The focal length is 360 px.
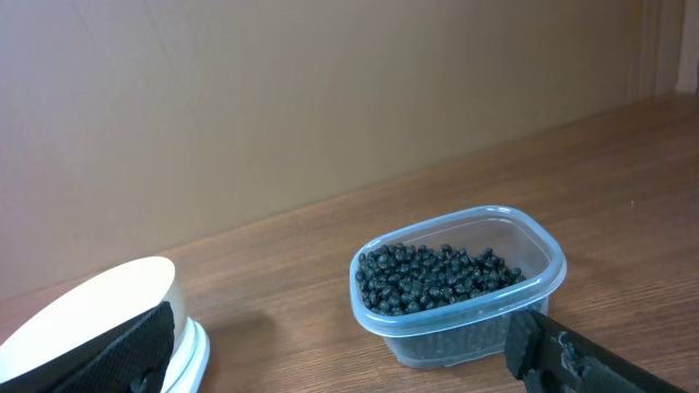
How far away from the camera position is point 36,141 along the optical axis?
586 millimetres

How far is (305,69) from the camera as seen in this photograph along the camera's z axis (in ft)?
1.792

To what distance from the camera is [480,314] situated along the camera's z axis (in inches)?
9.25

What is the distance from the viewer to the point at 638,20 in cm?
53.0

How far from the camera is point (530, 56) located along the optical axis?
54.9cm

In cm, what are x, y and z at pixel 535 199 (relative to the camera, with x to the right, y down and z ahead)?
(23.9, 0.5, 44.4)

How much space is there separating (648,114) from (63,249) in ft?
3.459

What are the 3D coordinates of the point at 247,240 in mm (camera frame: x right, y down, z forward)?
(-169, 77, 607)

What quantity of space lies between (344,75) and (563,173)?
343 mm

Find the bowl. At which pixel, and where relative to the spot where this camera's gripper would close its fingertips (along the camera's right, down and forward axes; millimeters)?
(89,311), offset (-286, 95, 295)

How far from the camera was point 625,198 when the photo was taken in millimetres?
389

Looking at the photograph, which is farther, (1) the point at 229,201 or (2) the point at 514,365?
(1) the point at 229,201

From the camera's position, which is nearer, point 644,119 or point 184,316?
point 184,316

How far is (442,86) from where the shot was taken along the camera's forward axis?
56.5 centimetres

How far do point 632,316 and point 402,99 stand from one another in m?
0.413

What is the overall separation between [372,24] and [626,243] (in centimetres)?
41.9

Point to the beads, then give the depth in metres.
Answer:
(438, 276), 0.291 metres

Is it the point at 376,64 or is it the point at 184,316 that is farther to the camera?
the point at 376,64

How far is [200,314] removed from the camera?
18.04 inches
